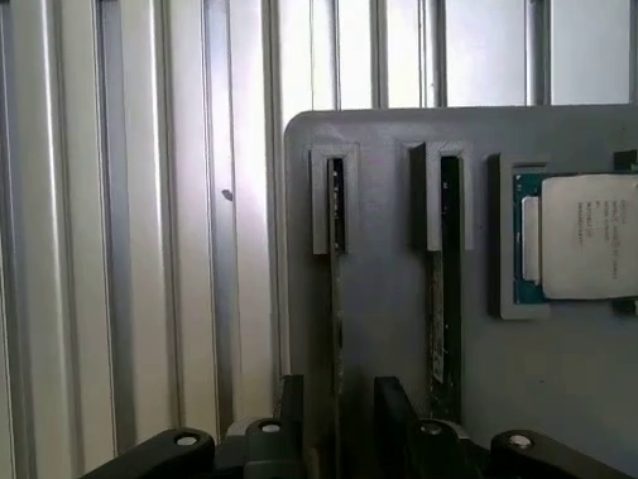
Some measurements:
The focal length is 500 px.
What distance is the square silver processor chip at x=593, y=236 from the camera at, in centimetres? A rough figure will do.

17 centimetres

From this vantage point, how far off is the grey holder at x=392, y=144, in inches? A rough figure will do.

7 inches

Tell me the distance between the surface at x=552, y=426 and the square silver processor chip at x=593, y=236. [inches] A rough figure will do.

3 inches

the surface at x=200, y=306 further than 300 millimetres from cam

No

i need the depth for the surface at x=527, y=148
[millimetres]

181 millimetres

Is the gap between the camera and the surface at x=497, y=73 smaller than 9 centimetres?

No

